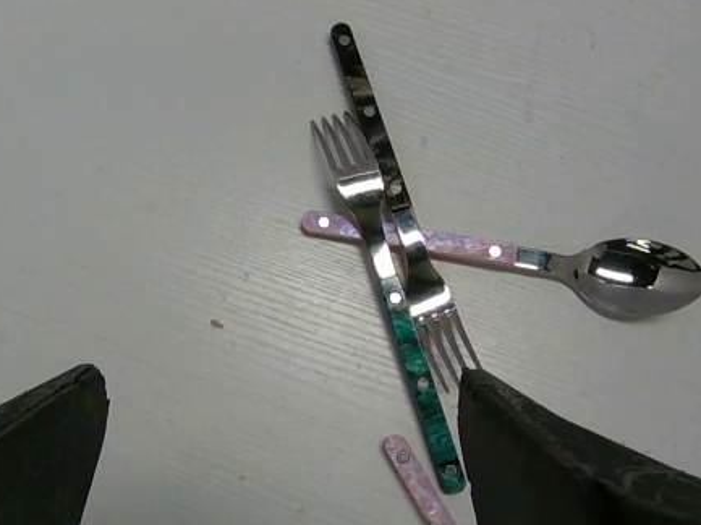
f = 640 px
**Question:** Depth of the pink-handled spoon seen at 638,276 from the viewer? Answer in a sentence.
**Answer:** The distance between the lens and the pink-handled spoon seen at 638,276 is 13.2 in.

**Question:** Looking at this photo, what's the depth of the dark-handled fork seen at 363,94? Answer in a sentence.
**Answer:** Seen from the camera, the dark-handled fork seen at 363,94 lies at a depth of 14.0 in.

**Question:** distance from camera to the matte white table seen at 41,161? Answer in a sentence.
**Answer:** From the lens, the matte white table seen at 41,161 is about 13.2 in away.

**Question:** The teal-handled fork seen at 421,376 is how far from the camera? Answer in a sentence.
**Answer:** From where the picture was taken, the teal-handled fork seen at 421,376 is about 12.7 in away.

